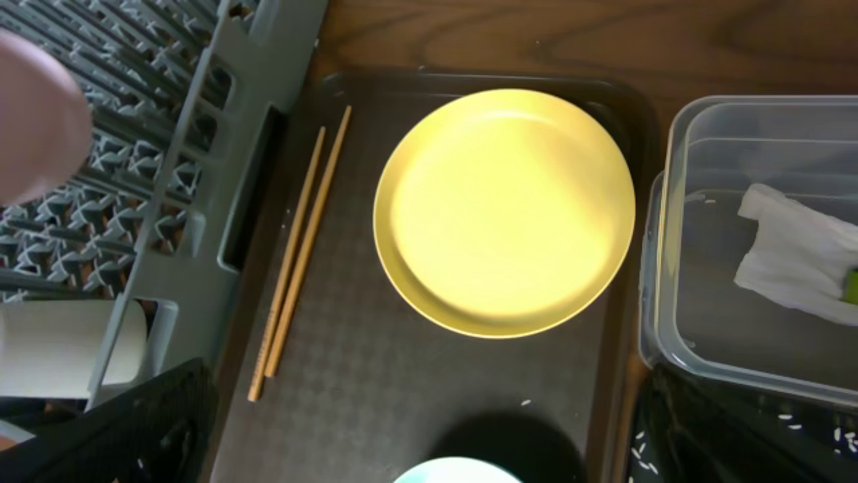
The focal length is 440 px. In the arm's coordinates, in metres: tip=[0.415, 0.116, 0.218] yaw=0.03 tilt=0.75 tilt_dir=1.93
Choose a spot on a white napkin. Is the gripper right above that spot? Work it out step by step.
White napkin: pixel (799, 260)
Going straight down, the gripper lands at: (520, 375)
Error right in the image: about 0.164 m
Error up in the image: about 0.065 m
Image right, in the arm's axes = (cos(yaw), sin(yaw)) = (cos(0.03), sin(0.03)) = (1.000, 0.030)
Image up, in the arm's axes = (-sin(yaw), cos(yaw)) = (-0.030, 1.000)
Move = error right * image right + error up * image up = 0.164 * (1.000, 0.030) + 0.065 * (-0.030, 1.000) = (0.162, 0.070) m
Target = tip + move = (0.415, 0.116) + (0.162, 0.070) = (0.577, 0.186) m
Length of the move = sqrt(0.162^2 + 0.070^2) = 0.176 m
Lined up (within 0.02 m)? 0.176 >= 0.02, so no
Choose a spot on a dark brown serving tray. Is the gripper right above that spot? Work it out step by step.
Dark brown serving tray: pixel (385, 380)
Going straight down, the gripper lands at: (520, 375)
Error right in the image: about -0.099 m
Error up in the image: about -0.004 m
Image right, in the arm's axes = (cos(yaw), sin(yaw)) = (cos(0.03), sin(0.03)) = (1.000, 0.030)
Image up, in the arm's axes = (-sin(yaw), cos(yaw)) = (-0.030, 1.000)
Move = error right * image right + error up * image up = -0.099 * (1.000, 0.030) + (-0.004) * (-0.030, 1.000) = (-0.099, -0.007) m
Target = tip + move = (0.415, 0.116) + (-0.099, -0.007) = (0.316, 0.109) m
Length of the move = sqrt((-0.099)^2 + (-0.007)^2) = 0.099 m
Lined up (within 0.02 m)? 0.099 >= 0.02, so no
